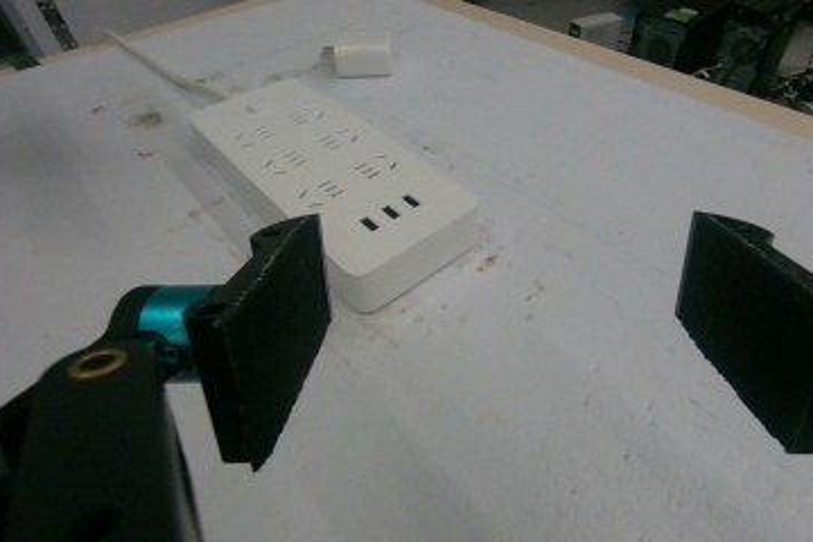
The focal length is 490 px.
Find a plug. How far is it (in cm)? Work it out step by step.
Position in the image: (360, 55)
Edges: (359, 32), (359, 75)
Size in the image = 75 - 32 = 43 px
True size ≈ 3.9 cm
Distance from the camera = focal length × true size / size in the image = 490 × 3.9 / 43 = 44.4 cm
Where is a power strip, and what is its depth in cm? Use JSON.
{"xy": [301, 156], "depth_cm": 30.5}
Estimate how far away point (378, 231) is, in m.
0.256
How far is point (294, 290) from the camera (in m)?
0.096
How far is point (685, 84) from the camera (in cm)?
45.0
